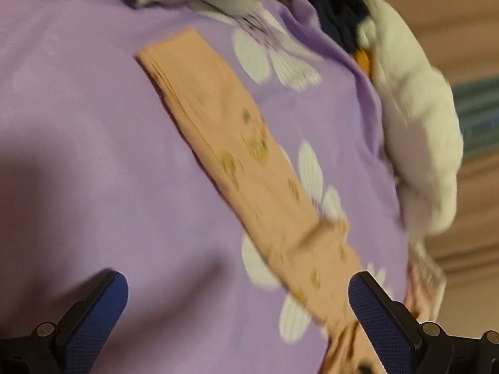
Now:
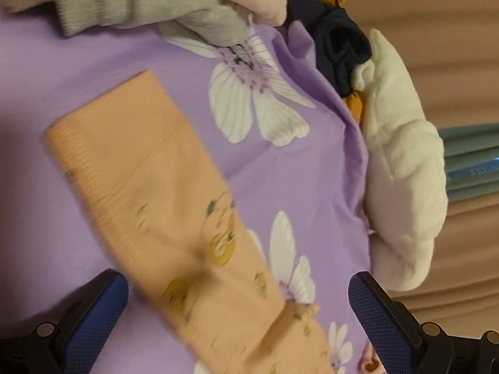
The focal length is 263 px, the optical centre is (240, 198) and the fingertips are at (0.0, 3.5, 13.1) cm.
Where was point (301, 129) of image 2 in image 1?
[314, 77]
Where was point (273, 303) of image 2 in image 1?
[307, 213]
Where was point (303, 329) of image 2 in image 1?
[338, 250]
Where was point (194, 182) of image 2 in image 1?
[231, 95]
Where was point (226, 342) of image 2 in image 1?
[269, 222]
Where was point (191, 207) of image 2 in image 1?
[231, 111]
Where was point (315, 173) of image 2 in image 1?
[333, 116]
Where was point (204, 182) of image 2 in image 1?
[238, 96]
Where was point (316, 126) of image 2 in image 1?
[327, 75]
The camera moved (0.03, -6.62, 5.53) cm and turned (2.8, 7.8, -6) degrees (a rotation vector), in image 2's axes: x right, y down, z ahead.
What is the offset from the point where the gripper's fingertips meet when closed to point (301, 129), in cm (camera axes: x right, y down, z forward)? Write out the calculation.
Match in image 1: (314, 77)
Lens distortion: too large to triangulate
Depth ≈ 31.4 cm
Right of the camera ≈ 7.6 cm
Down from the camera ≈ -8.5 cm
From the fingertips = (right, down, depth) - fingertips = (7.6, -8.5, 31.4) - (0.0, 3.5, 13.1) = (7.6, -12.0, 18.3) cm
Would closing now pinch that exact spot? no
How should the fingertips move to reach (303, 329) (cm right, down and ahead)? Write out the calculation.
Match in image 1: (338, 250)
Lens distortion: too large to triangulate
Depth ≈ 27.1 cm
Right of the camera ≈ 7.2 cm
Down from the camera ≈ 15.2 cm
From the fingertips = (right, down, depth) - fingertips = (7.2, 15.2, 27.1) - (0.0, 3.5, 13.1) = (7.2, 11.7, 14.0) cm
Would closing now pinch that exact spot? no
